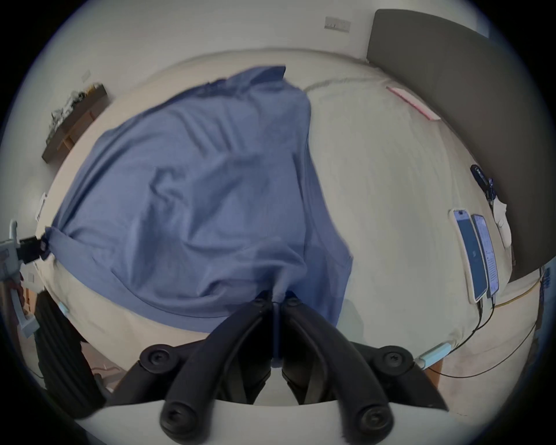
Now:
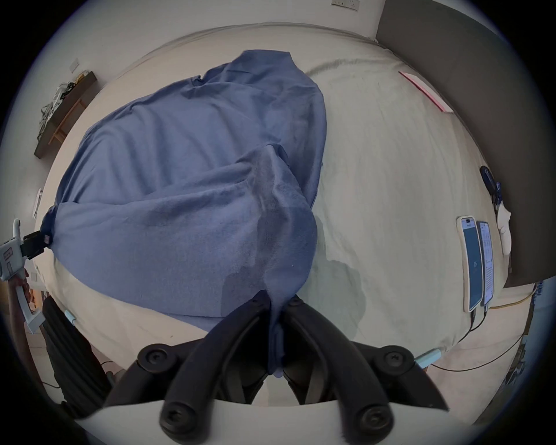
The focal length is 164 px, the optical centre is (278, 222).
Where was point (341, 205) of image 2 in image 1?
[332, 201]
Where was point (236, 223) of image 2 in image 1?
[235, 218]
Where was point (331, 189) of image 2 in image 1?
[322, 188]
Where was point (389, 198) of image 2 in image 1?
[379, 194]
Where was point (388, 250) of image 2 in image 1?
[383, 241]
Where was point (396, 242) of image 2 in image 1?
[390, 234]
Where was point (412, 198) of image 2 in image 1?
[403, 194]
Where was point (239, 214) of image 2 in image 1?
[237, 210]
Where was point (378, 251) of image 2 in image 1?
[372, 241]
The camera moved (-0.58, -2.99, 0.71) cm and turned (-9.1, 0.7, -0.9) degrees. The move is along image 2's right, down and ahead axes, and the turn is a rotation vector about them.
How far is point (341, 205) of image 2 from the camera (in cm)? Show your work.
In image 1: (332, 201)
Lens distortion: small
Corrected for the turn = (332, 201) rotated by (9.1, -0.7, 0.9) degrees = (332, 175)
Shift in y = 175 - 205 = -30 px
Pixels from centre = 175 - 222 = -47 px
Depth = (focal length · move down - pixels from centre · move ahead) / shift = (164 · (-2.99) - (-47) · 0.71) / (-30) = (-490.36 - (-33.37)) / (-30) = -456.99 / (-30) = 15.2 cm
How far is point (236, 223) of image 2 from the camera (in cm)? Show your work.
In image 1: (235, 218)
Lens distortion: small
Corrected for the turn = (235, 218) rotated by (9.1, -0.7, 0.9) degrees = (232, 191)
Shift in y = 191 - 223 = -32 px
Pixels from centre = 191 - 222 = -31 px
Depth = (focal length · move down - pixels from centre · move ahead) / shift = (164 · (-2.99) - (-31) · 0.71) / (-32) = (-490.36 - (-22.01)) / (-32) = -468.35 / (-32) = 14.6 cm
